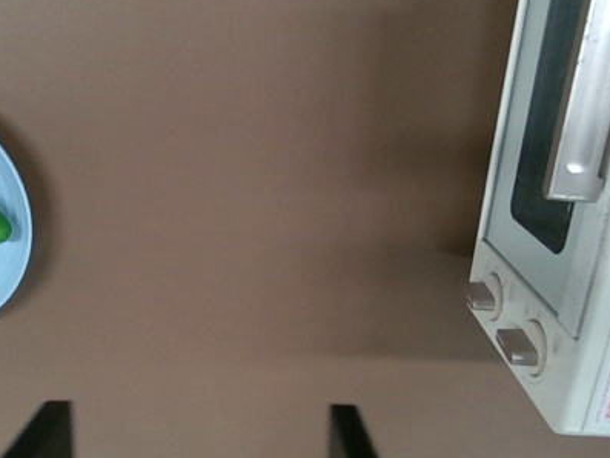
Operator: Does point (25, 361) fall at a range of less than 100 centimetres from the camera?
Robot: Yep.
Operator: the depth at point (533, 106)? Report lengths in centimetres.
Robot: 42.4 centimetres.
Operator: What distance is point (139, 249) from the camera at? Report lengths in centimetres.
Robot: 52.8 centimetres.
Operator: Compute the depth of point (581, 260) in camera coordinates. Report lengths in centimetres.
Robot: 35.6 centimetres.
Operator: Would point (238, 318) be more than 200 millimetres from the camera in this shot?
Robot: Yep.
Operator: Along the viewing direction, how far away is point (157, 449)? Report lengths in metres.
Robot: 0.607 metres.
